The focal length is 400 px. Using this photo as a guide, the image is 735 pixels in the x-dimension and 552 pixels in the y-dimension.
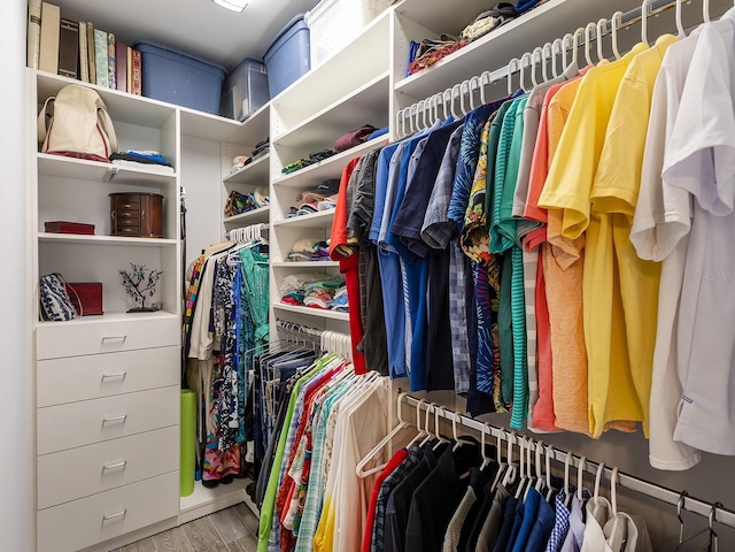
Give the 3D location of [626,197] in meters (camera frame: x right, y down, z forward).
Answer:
(0.43, -0.13, 0.66)

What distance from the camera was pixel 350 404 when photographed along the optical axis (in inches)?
52.5

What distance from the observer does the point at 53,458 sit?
5.91 feet

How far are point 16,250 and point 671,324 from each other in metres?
1.58

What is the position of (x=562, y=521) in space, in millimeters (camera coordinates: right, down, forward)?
(413, 520, 851)

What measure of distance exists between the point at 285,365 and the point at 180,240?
3.19ft

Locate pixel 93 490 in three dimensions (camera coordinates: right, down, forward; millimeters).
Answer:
(-1309, 1024, 1916)

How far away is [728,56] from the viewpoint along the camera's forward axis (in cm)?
63

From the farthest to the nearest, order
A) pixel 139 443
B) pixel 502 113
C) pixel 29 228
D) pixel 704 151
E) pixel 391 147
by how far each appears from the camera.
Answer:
1. pixel 139 443
2. pixel 29 228
3. pixel 391 147
4. pixel 502 113
5. pixel 704 151

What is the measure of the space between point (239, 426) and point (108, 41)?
6.87 feet

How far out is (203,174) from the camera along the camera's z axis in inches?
107

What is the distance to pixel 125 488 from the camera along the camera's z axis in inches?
79.2

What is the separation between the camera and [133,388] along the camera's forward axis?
6.61ft

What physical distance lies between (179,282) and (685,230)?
85.8 inches

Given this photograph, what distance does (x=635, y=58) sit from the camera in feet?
2.35

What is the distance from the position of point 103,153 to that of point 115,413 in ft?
4.22

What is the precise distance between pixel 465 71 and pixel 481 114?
1.42ft

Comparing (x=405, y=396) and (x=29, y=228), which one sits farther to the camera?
(x=29, y=228)

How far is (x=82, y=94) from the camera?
191cm

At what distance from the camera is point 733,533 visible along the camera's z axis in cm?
90

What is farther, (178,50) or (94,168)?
(178,50)

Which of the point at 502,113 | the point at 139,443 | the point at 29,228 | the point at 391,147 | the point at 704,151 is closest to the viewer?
the point at 704,151
